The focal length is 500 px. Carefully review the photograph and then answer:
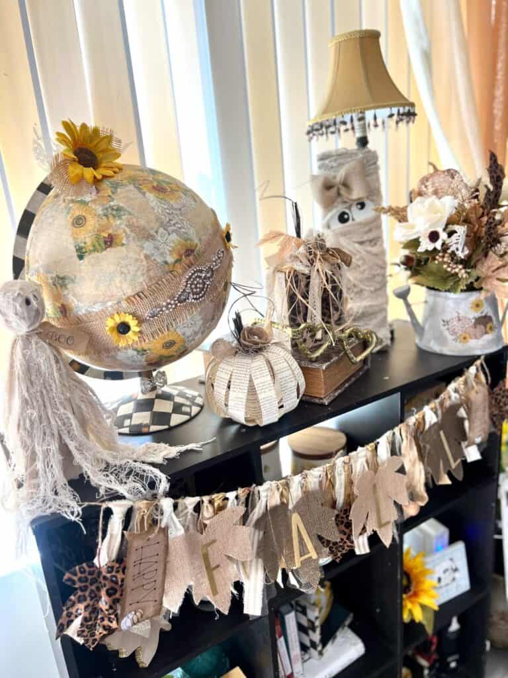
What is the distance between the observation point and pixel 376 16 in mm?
1367

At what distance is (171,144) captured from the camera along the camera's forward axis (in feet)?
3.55

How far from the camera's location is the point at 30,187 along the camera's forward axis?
0.94m

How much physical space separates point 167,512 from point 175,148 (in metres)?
0.75

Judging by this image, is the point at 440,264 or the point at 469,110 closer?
the point at 440,264

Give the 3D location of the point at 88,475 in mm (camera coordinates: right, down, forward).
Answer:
(-245, 202, 746)

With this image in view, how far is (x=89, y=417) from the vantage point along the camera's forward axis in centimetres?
75

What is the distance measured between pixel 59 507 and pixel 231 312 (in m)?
0.64

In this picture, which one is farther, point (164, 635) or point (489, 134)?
point (489, 134)

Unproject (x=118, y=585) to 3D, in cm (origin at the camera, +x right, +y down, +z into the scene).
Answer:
(-21, 37, 76)

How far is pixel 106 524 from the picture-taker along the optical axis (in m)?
0.84

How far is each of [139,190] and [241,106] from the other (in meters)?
0.55

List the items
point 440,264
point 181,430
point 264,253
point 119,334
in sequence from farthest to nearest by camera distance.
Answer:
point 264,253 > point 440,264 > point 181,430 > point 119,334

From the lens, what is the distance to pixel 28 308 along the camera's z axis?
0.65 m

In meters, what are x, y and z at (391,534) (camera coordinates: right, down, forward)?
(0.27, 0.38, 0.98)

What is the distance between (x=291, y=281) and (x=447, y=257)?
0.34 meters

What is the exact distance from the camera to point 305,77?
126 centimetres

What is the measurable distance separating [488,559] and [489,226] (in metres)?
0.97

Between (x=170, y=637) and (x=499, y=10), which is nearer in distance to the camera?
(x=170, y=637)

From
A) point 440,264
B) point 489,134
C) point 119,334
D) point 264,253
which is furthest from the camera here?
point 489,134

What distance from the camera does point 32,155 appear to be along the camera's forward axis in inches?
36.8

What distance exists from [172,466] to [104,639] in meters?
0.30

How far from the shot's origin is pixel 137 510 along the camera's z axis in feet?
2.51
